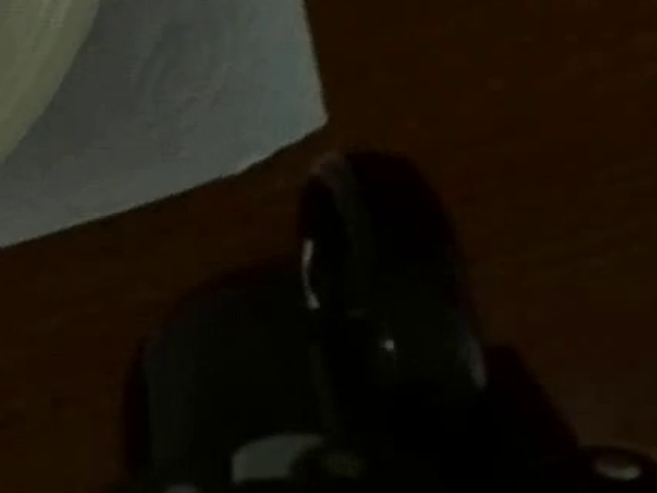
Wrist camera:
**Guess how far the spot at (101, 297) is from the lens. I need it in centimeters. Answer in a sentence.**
The z-distance from the camera to the spot at (101, 297) is 33.6 cm.

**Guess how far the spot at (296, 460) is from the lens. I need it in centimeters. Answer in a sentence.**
The z-distance from the camera to the spot at (296, 460) is 12.6 cm.

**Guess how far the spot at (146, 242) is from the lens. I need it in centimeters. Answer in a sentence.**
The z-distance from the camera to the spot at (146, 242) is 32.9 cm.

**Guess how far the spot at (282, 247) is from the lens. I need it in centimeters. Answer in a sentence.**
The z-distance from the camera to the spot at (282, 247) is 34.8 cm.

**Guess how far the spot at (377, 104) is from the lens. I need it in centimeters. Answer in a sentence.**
The z-distance from the camera to the spot at (377, 104) is 32.5 cm.

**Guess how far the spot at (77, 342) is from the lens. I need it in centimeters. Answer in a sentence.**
The z-distance from the camera to the spot at (77, 342) is 34.4 cm.

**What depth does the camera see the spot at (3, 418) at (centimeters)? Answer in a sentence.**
From where the picture was taken, the spot at (3, 418) is about 35.2 cm away.

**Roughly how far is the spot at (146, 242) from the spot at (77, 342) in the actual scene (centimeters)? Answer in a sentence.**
Going straight from the spot at (146, 242) to the spot at (77, 342) covers 4.2 cm.

